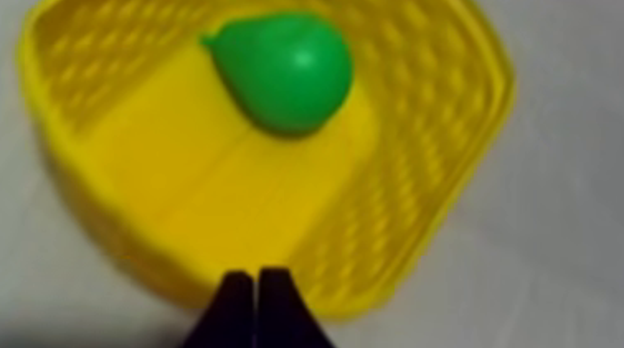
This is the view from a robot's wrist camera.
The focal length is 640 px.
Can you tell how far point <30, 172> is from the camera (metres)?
Around 0.305 metres.
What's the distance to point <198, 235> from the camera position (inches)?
12.8 inches from the camera.
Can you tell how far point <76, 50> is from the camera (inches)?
Roughly 10.6 inches from the viewpoint.
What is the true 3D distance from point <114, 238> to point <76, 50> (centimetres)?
Just about 8.8 centimetres.
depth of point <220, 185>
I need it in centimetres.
That's 33.8 centimetres.
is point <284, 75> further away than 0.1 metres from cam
Yes
